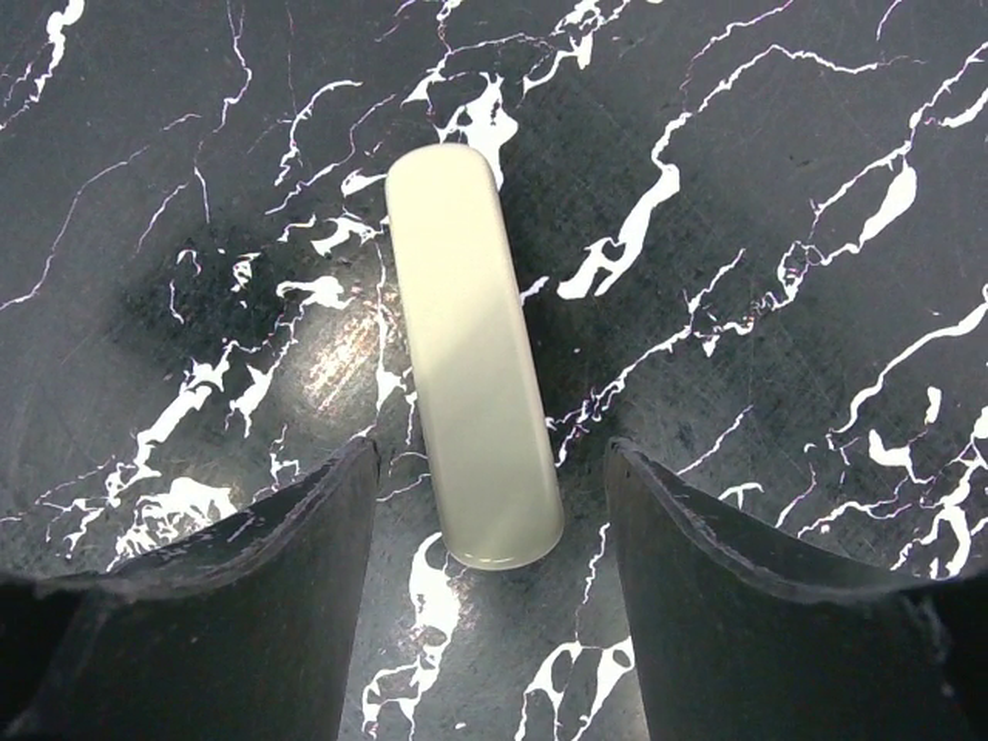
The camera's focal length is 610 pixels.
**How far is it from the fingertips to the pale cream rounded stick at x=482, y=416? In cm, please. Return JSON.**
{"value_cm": 1.7}

